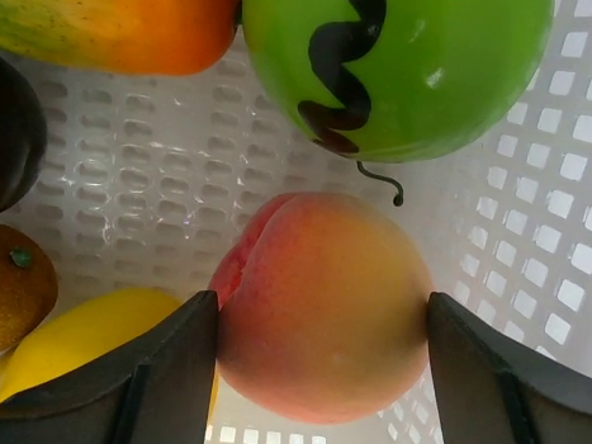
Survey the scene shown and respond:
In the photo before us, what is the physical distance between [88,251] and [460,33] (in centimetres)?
16.8

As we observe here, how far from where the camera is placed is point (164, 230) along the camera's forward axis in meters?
0.207

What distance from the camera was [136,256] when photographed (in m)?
0.211

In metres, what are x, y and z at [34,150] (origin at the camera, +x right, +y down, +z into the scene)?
(-0.083, -0.023, 0.163)

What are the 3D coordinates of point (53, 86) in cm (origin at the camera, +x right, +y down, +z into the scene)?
(-8.9, -5.0, 19.0)

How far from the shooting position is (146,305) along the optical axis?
17.9 centimetres

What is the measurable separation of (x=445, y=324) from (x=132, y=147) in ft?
0.450

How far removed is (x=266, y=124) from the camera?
194 millimetres

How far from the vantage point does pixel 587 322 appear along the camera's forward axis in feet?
0.412

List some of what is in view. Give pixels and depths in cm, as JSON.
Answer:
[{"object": "peach", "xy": [323, 343], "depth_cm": 12.9}]

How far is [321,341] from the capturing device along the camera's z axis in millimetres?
129

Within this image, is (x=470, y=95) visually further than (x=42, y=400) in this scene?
Yes

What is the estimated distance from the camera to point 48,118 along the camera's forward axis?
7.62 inches

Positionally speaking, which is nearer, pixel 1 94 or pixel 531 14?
pixel 531 14

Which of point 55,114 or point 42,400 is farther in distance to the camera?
point 55,114

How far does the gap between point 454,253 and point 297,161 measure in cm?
7.1

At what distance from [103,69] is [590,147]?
139mm

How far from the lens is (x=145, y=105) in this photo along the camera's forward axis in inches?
7.57
